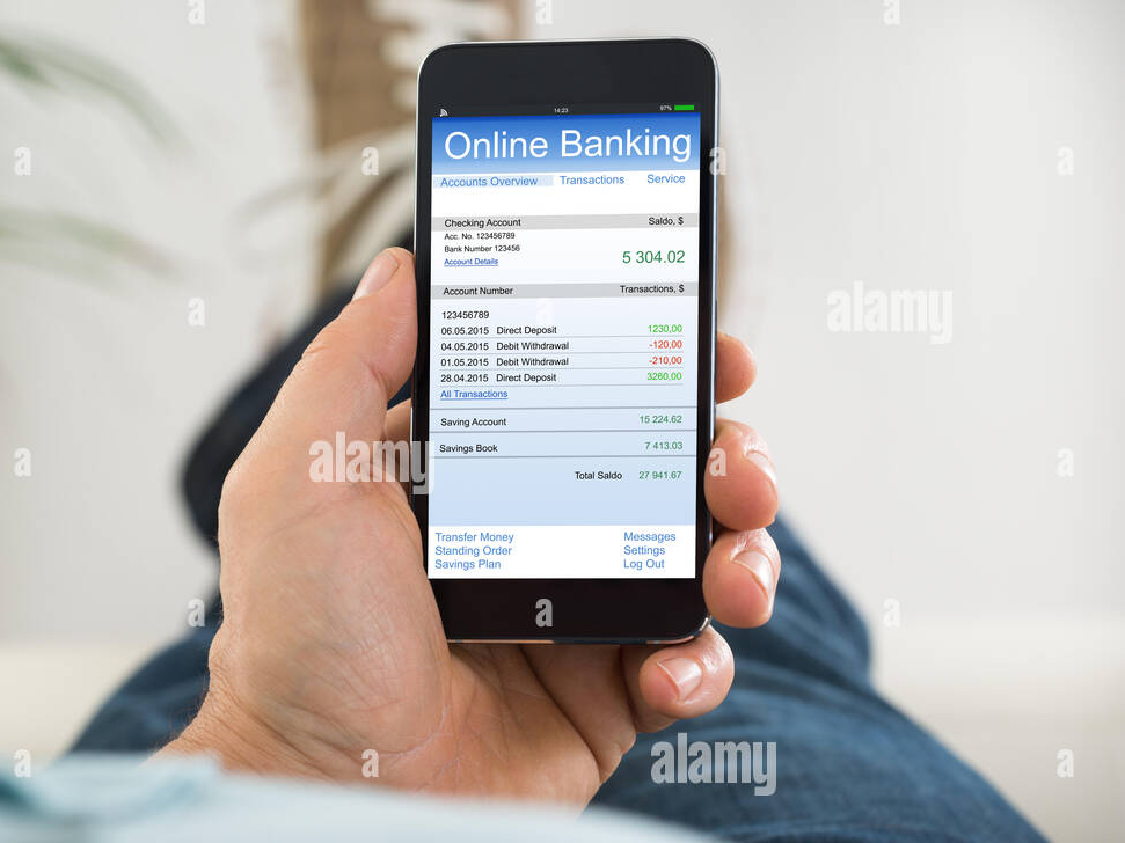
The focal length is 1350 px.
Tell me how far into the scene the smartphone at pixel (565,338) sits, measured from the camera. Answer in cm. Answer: 30.5 centimetres.
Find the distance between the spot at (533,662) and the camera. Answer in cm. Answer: 33.4 centimetres.
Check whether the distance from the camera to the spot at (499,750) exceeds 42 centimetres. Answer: No.
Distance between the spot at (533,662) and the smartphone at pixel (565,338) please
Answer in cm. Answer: 8.2 centimetres.
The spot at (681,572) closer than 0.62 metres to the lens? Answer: Yes.
